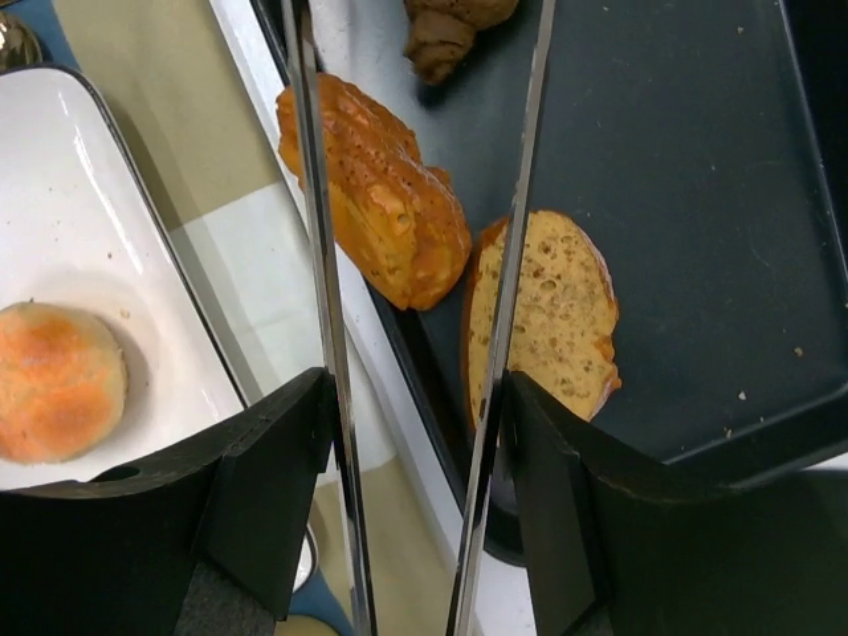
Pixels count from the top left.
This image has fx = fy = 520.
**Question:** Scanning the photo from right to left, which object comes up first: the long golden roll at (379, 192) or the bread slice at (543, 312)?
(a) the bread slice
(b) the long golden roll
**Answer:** a

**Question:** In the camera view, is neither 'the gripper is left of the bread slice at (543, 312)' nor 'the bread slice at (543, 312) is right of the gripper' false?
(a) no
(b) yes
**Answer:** b

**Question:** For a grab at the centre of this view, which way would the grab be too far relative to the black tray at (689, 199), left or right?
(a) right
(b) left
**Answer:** b

